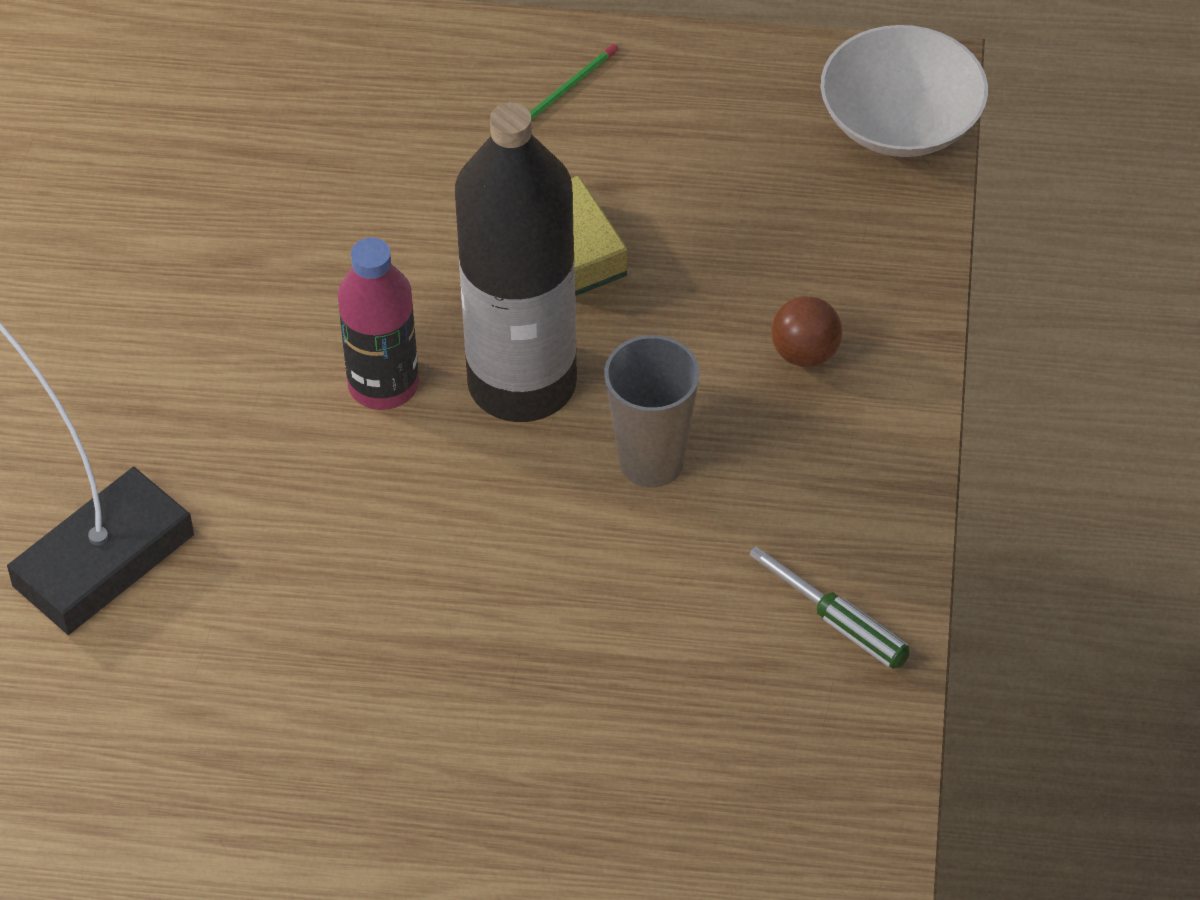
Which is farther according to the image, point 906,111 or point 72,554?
point 906,111

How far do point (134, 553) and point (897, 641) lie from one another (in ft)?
1.908

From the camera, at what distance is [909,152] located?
282.1 cm

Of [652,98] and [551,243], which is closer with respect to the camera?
[551,243]

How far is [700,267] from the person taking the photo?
279.8 centimetres

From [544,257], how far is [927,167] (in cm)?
45.2

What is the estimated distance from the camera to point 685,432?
8.603 feet

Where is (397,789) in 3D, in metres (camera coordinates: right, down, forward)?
(-0.149, 0.249, 2.508)

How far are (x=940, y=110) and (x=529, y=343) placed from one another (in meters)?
0.480

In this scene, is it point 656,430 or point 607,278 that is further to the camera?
point 607,278

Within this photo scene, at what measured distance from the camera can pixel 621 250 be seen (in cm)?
276.5

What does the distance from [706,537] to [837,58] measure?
48.1 centimetres

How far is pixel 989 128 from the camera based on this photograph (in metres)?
4.130

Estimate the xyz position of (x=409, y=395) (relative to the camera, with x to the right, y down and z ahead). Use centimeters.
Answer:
(-15.2, -4.3, 271.6)

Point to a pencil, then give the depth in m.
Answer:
[574, 80], 2.913 m

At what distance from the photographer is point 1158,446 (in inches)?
151.42

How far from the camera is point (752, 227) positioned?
9.262ft

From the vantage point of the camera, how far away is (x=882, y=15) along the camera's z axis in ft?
13.918

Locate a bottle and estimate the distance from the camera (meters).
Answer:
(378, 328), 2.631 meters
